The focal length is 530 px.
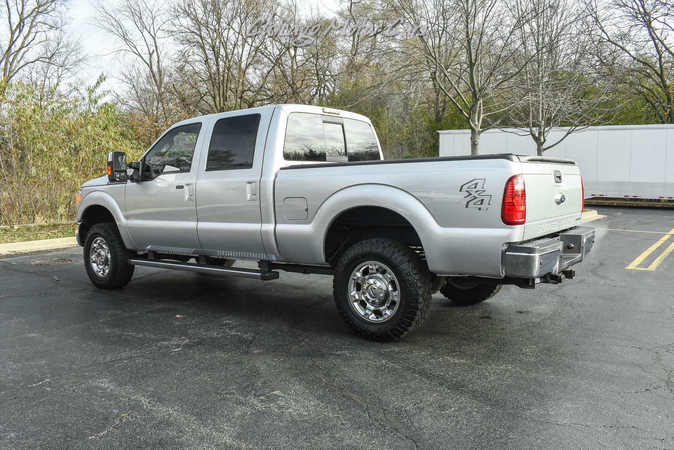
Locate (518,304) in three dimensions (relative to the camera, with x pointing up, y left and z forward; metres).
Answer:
(-0.90, -2.06, 6.00)

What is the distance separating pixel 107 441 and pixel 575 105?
15482 millimetres

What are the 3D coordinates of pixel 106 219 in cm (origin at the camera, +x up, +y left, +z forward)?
(8, 317, 727)

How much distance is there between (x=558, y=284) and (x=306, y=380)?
440 centimetres

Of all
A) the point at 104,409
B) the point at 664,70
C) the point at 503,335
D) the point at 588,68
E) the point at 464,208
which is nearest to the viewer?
the point at 104,409

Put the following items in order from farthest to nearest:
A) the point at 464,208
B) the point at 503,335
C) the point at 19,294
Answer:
the point at 19,294
the point at 503,335
the point at 464,208

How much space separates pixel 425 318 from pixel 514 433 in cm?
240

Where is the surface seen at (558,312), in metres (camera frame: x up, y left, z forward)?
(-0.93, -2.36, 5.61)

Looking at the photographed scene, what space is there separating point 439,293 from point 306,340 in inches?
93.9

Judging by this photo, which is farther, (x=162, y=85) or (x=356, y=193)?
(x=162, y=85)

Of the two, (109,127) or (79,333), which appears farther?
(109,127)

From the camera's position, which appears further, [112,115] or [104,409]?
[112,115]

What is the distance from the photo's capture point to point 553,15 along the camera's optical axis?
48.5ft

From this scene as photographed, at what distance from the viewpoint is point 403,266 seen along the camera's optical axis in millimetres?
4426

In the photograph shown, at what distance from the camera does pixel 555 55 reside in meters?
15.1

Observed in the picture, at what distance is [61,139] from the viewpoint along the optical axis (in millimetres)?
12914

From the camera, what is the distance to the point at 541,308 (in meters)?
5.78

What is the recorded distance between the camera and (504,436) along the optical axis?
9.78 feet

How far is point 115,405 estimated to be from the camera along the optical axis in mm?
3424

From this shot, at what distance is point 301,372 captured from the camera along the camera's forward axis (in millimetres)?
3979

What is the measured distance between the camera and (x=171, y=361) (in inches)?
166

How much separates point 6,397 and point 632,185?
19963 millimetres

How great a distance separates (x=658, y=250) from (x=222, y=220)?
8.14m
